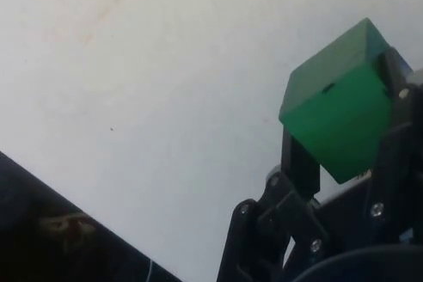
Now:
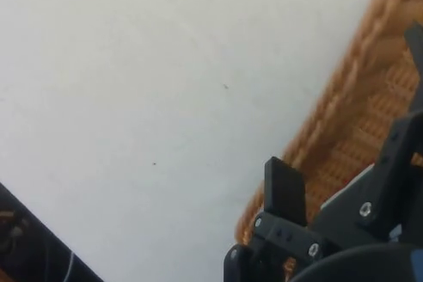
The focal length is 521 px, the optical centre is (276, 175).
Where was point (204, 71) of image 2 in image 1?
[263, 161]
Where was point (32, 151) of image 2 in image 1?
[143, 216]
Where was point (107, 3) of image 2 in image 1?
[193, 126]
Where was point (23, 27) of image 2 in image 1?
[133, 143]
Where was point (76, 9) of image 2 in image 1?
[171, 131]
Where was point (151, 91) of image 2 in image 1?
[227, 175]
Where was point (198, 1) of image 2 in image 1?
[256, 122]
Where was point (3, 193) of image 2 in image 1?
[122, 243]
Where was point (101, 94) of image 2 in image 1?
[191, 179]
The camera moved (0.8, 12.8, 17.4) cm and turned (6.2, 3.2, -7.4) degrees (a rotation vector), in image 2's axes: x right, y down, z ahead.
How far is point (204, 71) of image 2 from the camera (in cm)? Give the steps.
Same point in image 1: (263, 161)
Lens distortion: small
Corrected for the turn = (263, 161) rotated by (-6.2, -3.2, 7.4) degrees = (232, 214)
Parallax in y = 214 - 71 = 143 px
Pixels from centre = 214 - 175 = 39 px
Depth = (focal length * move down - pixels from centre * move ahead) / parallax = (521 * 12.8 - 39 * 17.4) / 143 = (6668.8 - 678.6) / 143 = 5990.2 / 143 = 41.9 cm
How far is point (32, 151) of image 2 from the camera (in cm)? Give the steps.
Same point in image 1: (143, 216)
Lens distortion: small
Corrected for the turn = (143, 216) rotated by (-6.2, -3.2, 7.4) degrees = (102, 254)
Parallax in y = 254 - 151 = 103 px
Pixels from centre = 254 - 175 = 79 px
Depth = (focal length * move down - pixels from centre * move ahead) / parallax = (521 * 12.8 - 79 * 17.4) / 103 = (6668.8 - 1374.6) / 103 = 5294.2 / 103 = 51.4 cm
